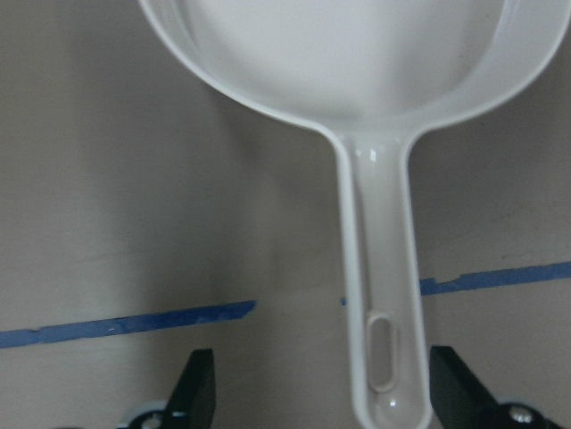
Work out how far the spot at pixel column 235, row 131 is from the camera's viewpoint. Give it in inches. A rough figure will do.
11 in

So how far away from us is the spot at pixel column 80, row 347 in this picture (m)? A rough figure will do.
0.27 m

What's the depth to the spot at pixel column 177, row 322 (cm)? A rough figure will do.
28 cm

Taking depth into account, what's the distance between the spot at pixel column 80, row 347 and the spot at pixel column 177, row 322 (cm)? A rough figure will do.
7 cm

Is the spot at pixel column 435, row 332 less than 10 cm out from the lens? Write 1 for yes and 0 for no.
0

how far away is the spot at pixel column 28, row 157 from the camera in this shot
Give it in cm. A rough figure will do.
26 cm

